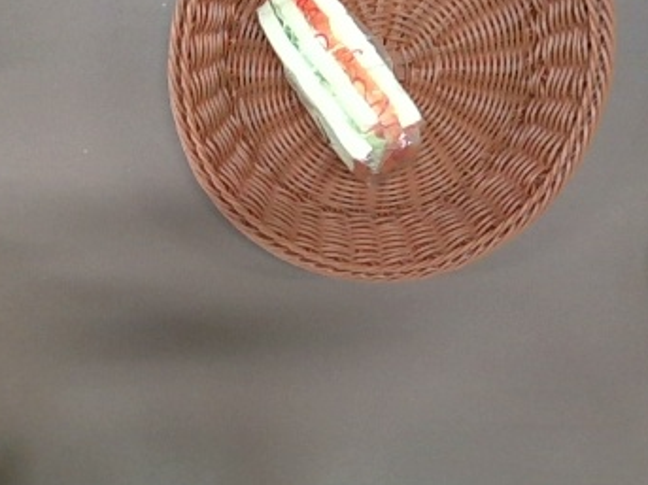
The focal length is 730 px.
Point column 639, row 365 and point column 492, row 210: which of them is farther from the lens? Point column 639, row 365.
Length of the straight line joining point column 250, row 395 and point column 492, row 210? (in cm) Round it. 26 centimetres.
Determine the distance from point column 471, row 170 to point column 388, row 199. (in cm) Round it. 6 centimetres.
For the log: distance between point column 163, row 104 and point column 639, row 365? (in cm) Round it. 45 centimetres.
75 centimetres — is point column 471, row 170 closer than that to the camera? (yes/no) Yes.
